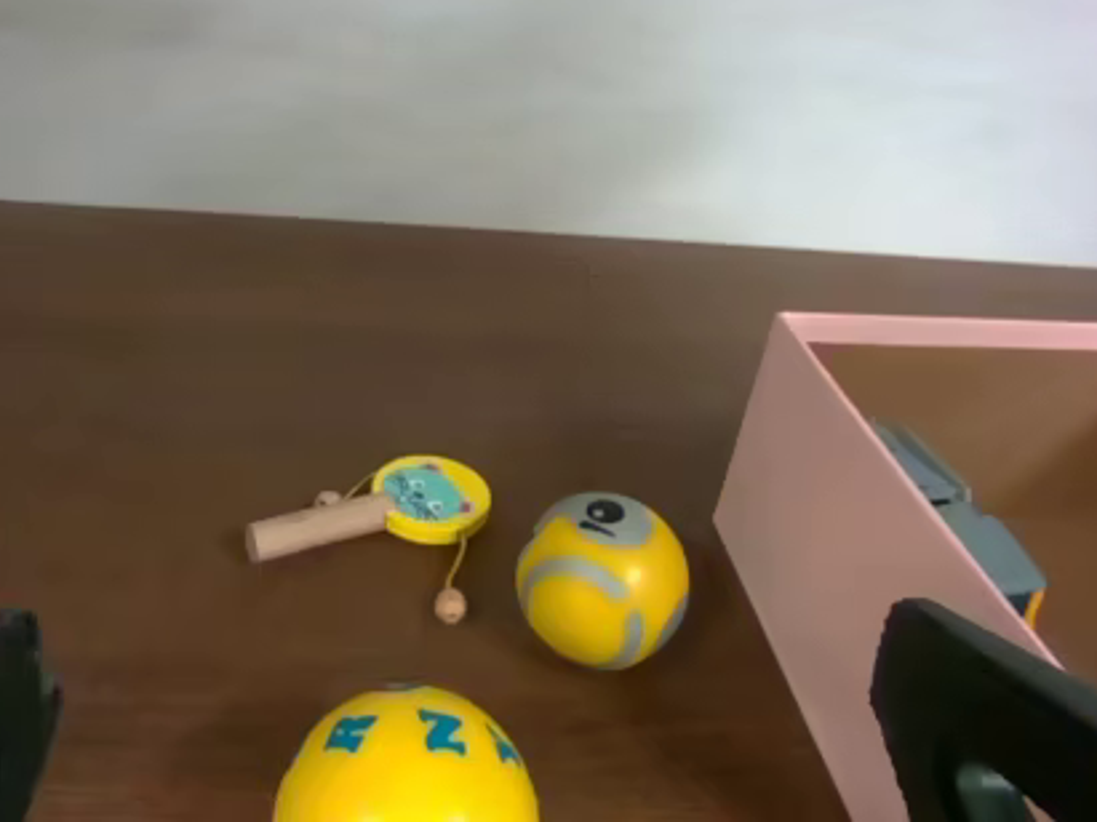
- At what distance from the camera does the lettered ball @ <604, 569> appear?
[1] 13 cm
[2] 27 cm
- [2]
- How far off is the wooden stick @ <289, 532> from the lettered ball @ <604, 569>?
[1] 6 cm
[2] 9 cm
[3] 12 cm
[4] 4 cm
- [3]
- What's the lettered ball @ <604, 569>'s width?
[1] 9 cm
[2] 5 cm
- [2]
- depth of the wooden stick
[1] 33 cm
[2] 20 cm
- [1]
